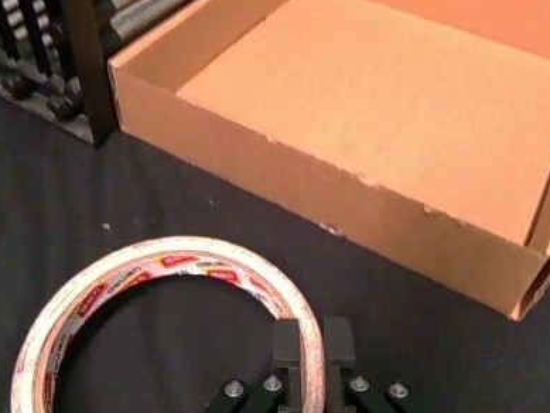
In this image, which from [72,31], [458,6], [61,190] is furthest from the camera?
[458,6]

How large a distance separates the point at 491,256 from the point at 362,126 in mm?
109

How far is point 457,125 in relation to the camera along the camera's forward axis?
28.6 cm

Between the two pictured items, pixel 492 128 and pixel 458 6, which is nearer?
pixel 492 128

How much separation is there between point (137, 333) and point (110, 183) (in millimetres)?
78

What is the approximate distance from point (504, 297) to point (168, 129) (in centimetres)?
15.8

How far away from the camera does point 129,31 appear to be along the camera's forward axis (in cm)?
25.6

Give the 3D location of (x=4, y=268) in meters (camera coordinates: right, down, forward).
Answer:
(-0.105, 0.024, 0.222)

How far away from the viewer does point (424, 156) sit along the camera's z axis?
0.27 metres

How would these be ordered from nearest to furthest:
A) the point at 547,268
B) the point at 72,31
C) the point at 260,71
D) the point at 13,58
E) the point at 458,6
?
the point at 547,268, the point at 72,31, the point at 13,58, the point at 260,71, the point at 458,6

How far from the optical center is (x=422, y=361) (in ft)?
0.66

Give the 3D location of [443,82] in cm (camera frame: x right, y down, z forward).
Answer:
(9.6, -7.1, 31.1)

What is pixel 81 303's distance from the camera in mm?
190

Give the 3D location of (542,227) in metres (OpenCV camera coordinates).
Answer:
(0.108, 0.008, 0.222)

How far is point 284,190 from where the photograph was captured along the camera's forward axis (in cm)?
23.7

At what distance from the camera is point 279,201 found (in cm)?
24.4

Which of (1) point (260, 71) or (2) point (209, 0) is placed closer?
(2) point (209, 0)

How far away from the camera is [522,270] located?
0.637 feet

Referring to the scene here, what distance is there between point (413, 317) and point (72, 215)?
0.480ft

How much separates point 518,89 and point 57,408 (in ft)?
0.91

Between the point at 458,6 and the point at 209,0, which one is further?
the point at 458,6

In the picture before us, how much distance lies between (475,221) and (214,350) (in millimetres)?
125

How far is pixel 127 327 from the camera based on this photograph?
207 mm
